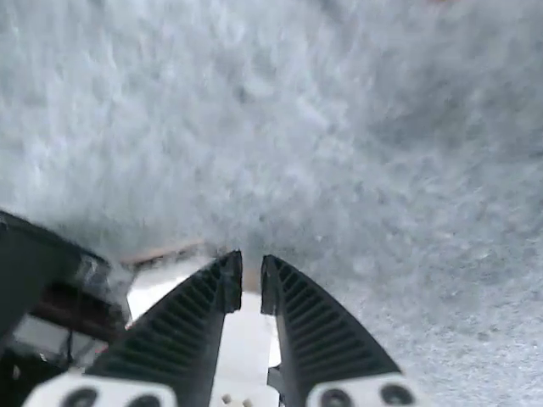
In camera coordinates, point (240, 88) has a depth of 16 cm.
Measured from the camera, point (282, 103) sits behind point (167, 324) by 7 cm.
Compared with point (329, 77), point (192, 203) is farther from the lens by 5 cm.
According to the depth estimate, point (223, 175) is 19 cm from the camera.
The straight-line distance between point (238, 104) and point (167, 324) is 10 cm.
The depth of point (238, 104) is 17 cm.
